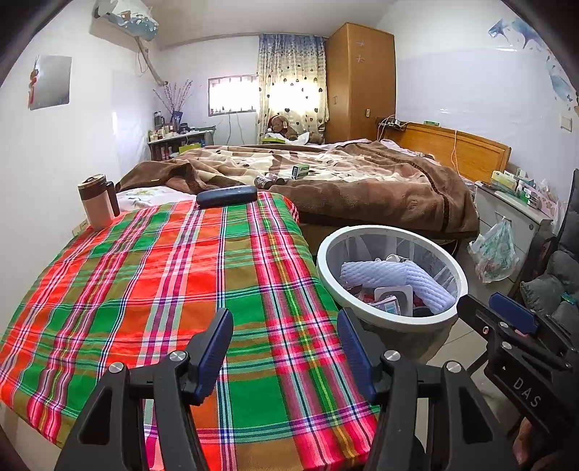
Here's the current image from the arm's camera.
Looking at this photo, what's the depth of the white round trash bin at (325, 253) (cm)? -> Maybe 31.7 centimetres.
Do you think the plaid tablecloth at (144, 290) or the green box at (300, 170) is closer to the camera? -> Closer: the plaid tablecloth
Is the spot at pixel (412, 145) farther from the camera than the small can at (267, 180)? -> yes
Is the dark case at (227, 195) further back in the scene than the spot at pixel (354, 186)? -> no
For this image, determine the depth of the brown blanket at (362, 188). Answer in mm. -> Looks like 750 millimetres.
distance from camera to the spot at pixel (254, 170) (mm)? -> It's about 954 millimetres away.
